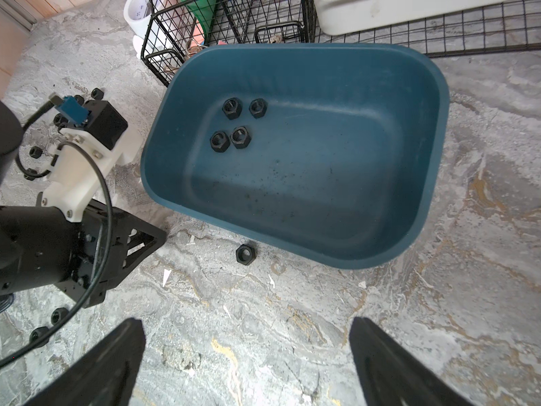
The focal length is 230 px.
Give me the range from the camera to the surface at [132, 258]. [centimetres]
The surface at [132, 258] appears at a camera distance of 19.8 cm.
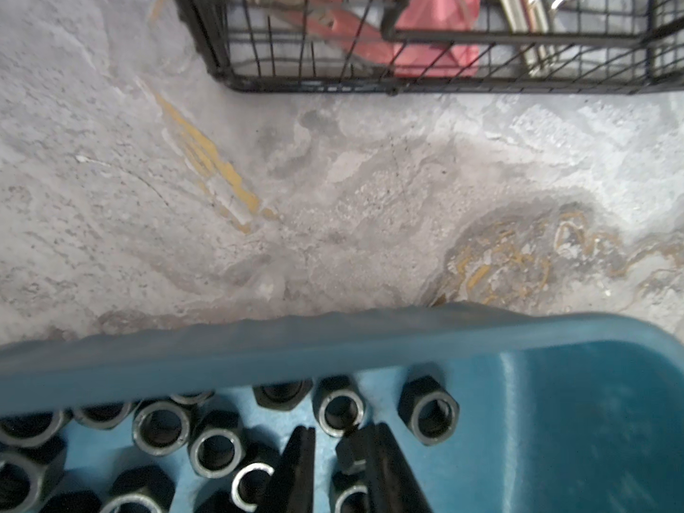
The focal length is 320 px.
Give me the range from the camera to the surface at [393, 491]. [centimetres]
The surface at [393, 491] appears at a camera distance of 6.5 cm.
